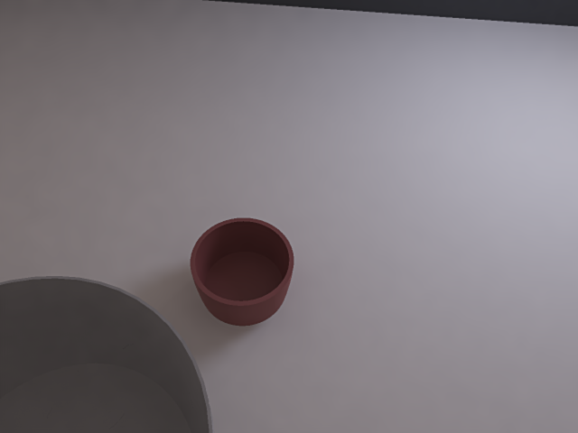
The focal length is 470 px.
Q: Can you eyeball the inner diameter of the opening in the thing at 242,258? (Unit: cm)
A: 9
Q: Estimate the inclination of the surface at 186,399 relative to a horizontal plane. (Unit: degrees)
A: 74
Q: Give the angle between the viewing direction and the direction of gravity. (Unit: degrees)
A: 37
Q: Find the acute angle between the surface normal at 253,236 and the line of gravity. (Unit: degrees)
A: 85
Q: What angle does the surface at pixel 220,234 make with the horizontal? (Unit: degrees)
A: 87
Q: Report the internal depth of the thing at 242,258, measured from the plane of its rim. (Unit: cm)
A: 5
